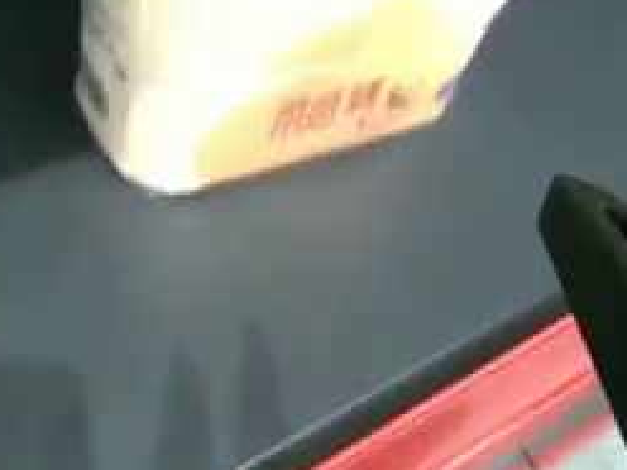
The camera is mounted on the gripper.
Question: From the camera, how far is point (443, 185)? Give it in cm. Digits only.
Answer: 32.9

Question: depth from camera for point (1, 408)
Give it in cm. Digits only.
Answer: 23.7

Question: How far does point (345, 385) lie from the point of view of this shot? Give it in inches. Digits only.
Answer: 10.6

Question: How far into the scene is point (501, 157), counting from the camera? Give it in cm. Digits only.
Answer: 34.3

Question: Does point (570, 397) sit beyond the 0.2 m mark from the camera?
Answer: yes

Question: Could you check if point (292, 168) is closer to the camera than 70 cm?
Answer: yes

